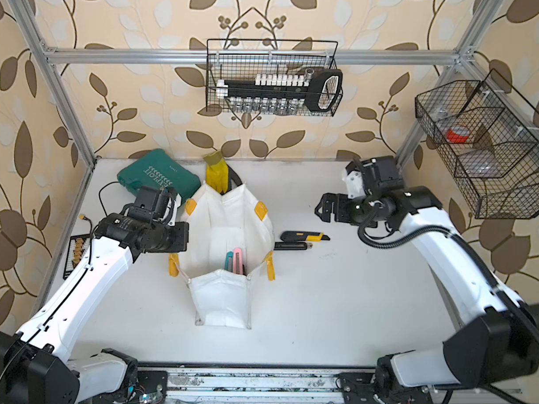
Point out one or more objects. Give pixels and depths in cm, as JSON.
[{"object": "black socket set holder", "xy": [284, 93], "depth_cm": 86.0}, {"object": "red item in basket", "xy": [451, 136], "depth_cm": 82.1}]
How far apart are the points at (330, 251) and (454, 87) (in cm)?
59.1
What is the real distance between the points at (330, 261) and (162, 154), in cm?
69.4
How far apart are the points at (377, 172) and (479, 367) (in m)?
0.339
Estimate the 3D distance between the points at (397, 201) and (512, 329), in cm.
23.1
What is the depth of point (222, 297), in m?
0.744
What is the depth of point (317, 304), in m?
0.917
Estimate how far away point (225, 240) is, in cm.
100.4
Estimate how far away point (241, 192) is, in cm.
85.8
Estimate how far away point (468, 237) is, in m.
0.925
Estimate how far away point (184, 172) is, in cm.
114.3
